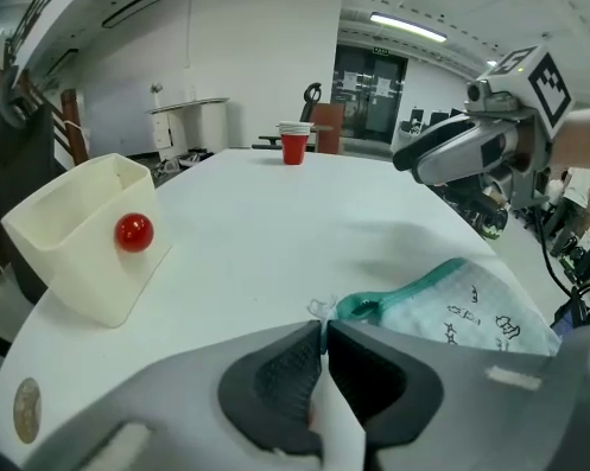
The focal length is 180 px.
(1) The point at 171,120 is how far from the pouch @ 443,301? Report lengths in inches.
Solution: 110.9 inches
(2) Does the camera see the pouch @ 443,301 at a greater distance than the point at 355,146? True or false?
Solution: False
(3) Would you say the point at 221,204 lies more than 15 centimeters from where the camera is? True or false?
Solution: True
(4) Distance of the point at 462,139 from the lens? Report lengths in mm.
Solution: 90 millimeters
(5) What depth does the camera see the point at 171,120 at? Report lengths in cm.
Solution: 181.1 centimeters
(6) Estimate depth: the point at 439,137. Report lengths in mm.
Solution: 143 millimeters
